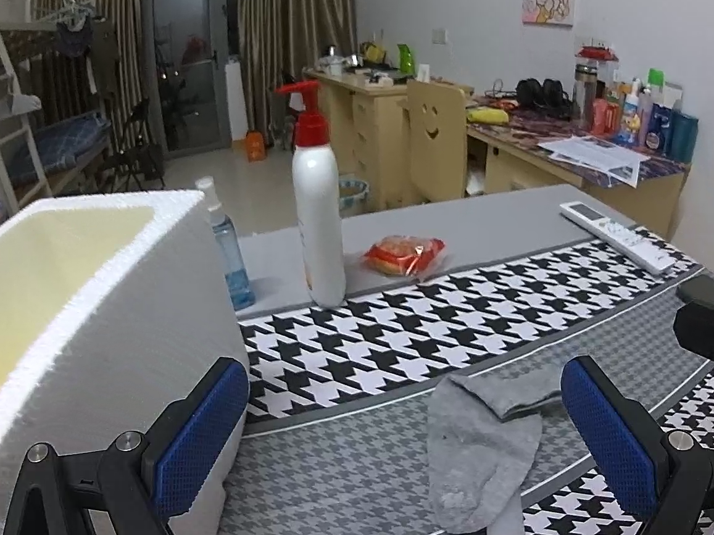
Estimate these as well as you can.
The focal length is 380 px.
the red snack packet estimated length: 74mm
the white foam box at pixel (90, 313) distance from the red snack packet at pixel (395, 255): 315mm
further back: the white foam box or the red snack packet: the red snack packet
